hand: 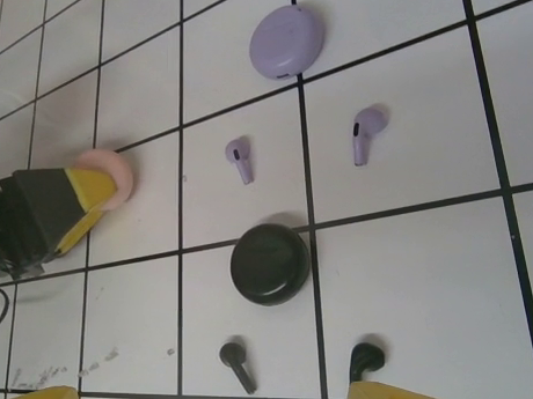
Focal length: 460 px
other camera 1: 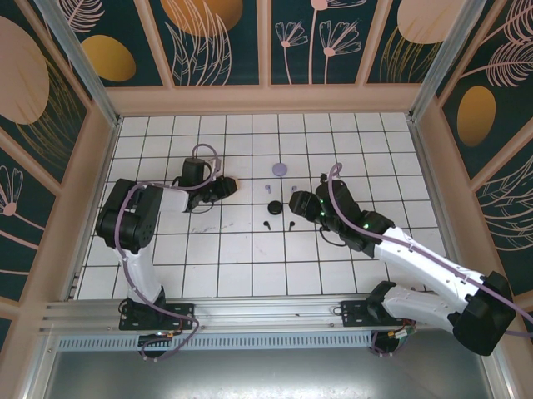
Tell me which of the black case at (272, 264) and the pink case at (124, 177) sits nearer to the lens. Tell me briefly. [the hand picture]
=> the black case
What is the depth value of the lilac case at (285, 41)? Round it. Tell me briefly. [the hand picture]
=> Depth: 0.29 metres.
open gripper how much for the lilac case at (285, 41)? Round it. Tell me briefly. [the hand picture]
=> About 0.05 metres across.
